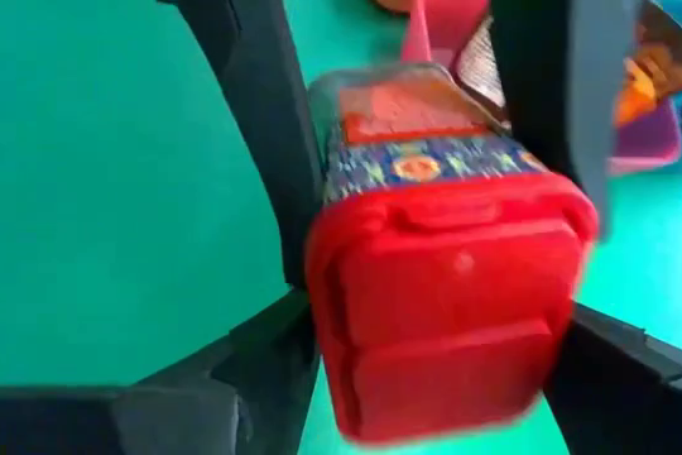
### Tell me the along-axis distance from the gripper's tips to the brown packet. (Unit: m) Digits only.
0.159

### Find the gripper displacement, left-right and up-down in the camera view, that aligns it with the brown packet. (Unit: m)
0.155 to the right, 0.065 up

